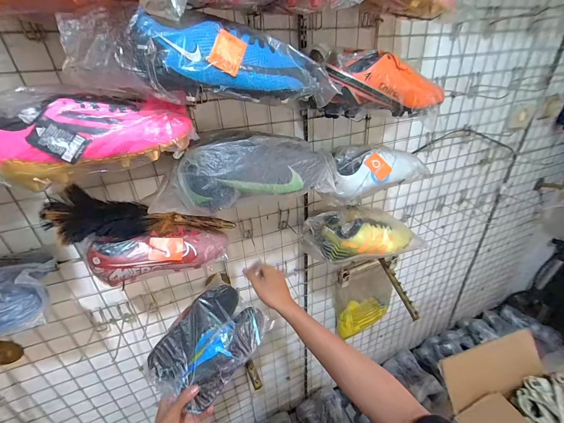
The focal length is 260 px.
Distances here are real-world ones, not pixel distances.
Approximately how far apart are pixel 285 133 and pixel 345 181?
19.1 centimetres

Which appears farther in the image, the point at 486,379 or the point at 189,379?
the point at 486,379

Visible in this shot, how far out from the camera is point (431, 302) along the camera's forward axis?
1.33 m

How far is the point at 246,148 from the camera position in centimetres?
44.3

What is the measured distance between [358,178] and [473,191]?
2.444 feet

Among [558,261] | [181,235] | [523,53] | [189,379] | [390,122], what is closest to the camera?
[189,379]

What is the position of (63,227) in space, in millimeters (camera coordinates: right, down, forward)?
(-361, 26, 436)

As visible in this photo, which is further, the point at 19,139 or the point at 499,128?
the point at 499,128

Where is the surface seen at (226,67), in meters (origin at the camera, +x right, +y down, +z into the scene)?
(-0.074, -0.194, 0.354)

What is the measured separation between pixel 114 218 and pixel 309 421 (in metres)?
1.24

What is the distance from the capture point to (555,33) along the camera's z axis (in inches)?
34.39

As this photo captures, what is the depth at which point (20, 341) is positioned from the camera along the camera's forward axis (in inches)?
24.30

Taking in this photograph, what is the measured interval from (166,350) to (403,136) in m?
0.79

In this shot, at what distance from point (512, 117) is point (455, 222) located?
41.9 cm

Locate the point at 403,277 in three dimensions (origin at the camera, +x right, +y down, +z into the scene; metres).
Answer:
(0.524, 0.285, 1.140)

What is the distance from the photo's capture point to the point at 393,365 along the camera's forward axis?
1336 mm

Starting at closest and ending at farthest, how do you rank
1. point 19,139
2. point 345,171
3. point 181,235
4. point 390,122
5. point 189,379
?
point 19,139 < point 189,379 < point 181,235 < point 345,171 < point 390,122

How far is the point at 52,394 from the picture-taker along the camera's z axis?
72.0cm

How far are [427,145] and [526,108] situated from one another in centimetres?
43.0

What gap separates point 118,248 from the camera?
450 millimetres

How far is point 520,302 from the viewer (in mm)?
1552

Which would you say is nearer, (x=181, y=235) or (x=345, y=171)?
(x=181, y=235)

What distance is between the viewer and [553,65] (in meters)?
0.93
